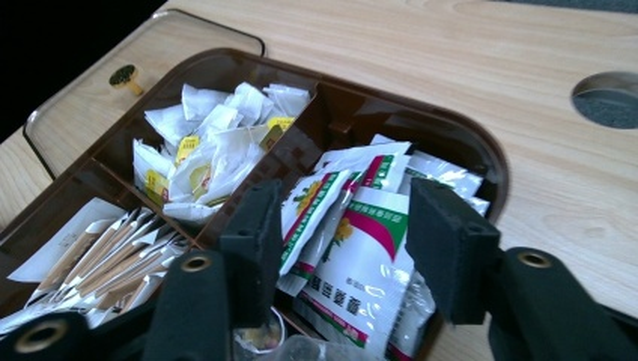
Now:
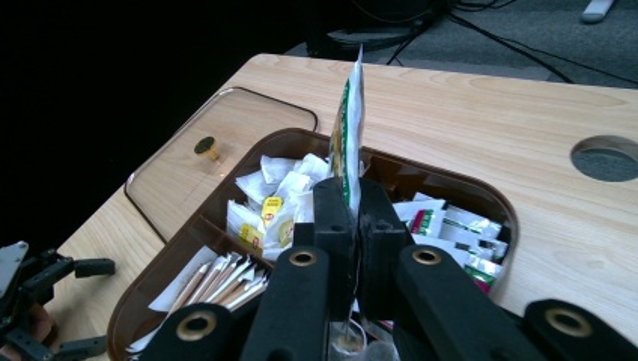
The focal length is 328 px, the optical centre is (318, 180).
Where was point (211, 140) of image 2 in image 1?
[131, 69]
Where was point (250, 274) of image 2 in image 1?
[151, 237]
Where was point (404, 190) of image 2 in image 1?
[360, 132]
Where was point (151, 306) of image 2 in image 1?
[13, 276]
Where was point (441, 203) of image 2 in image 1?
[405, 148]
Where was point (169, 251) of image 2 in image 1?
[44, 204]
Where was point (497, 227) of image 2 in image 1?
[477, 181]
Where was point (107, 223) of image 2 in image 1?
[0, 170]
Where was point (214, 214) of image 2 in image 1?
[118, 158]
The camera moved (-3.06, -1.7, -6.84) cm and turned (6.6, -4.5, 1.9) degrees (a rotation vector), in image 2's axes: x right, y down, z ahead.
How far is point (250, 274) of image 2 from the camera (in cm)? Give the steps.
In image 1: (151, 237)
Lens distortion: small
Without the rotation = (151, 237) rotated by (-6.6, 4.5, -1.9) degrees = (181, 279)
Disparity in x = 181 - 250 = -69 px
Pixels from centre = 181 - 318 = -137 px
Depth = (focal length * move right - pixels from centre * move ahead) / disparity = (328 * (-3.06) - (-137) * (-6.84)) / (-69) = (-1003.68 - 937.08) / (-69) = -1940.76 / (-69) = 28.1 cm
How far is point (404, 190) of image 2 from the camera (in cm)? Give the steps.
In image 1: (360, 132)
Lens distortion: small
Without the rotation = (360, 132) rotated by (-6.6, 4.5, -1.9) degrees = (385, 168)
Disparity in y = 168 - 190 = -22 px
Pixels from centre = 168 - 180 = -12 px
Depth = (focal length * move down - pixels from centre * move ahead) / disparity = (328 * (-1.7) - (-12) * (-6.84)) / (-22) = (-557.6 - 82.08) / (-22) = -639.68 / (-22) = 29.1 cm
